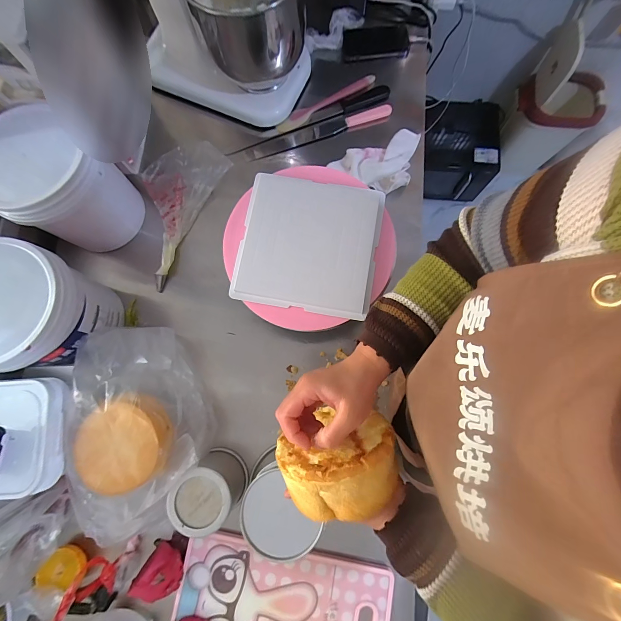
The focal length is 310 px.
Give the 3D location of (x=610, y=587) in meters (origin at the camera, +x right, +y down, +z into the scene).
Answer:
(0.174, 0.160, 0.181)

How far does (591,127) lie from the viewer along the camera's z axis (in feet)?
3.85

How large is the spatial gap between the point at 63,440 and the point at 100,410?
0.302 feet

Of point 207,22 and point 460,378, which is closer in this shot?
point 460,378

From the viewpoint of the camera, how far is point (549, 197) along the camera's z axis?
0.27 m

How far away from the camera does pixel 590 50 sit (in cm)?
102.0

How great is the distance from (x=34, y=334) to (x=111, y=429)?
17.9 cm

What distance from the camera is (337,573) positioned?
532 millimetres

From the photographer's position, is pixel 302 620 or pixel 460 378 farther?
pixel 302 620

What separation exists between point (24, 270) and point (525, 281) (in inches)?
25.39

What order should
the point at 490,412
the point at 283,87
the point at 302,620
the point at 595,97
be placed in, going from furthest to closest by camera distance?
the point at 595,97 > the point at 283,87 > the point at 302,620 > the point at 490,412

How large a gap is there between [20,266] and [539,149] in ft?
5.51

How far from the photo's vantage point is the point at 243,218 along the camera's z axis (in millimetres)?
545

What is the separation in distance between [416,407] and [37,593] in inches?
26.06

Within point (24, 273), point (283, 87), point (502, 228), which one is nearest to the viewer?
point (502, 228)

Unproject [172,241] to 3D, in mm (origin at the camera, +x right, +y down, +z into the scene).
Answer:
(-291, -146, 659)

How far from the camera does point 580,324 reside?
0.691 ft

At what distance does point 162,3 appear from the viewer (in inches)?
24.66

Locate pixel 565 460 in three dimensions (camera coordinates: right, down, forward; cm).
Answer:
(16.7, 9.8, 20.4)

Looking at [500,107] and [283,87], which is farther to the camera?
[500,107]

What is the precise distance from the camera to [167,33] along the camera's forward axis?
0.67m

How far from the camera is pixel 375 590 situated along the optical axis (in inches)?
20.80

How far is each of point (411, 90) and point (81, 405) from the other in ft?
4.17
